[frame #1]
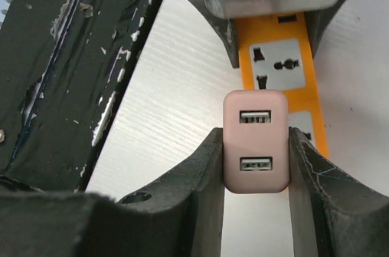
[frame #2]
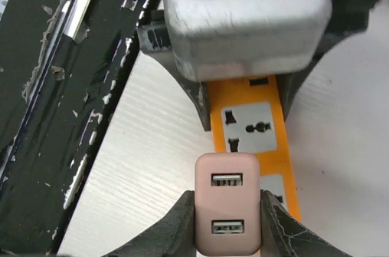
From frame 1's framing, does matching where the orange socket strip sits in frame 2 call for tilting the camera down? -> no
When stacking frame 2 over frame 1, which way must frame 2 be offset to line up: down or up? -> up
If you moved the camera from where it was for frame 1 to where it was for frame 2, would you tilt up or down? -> up
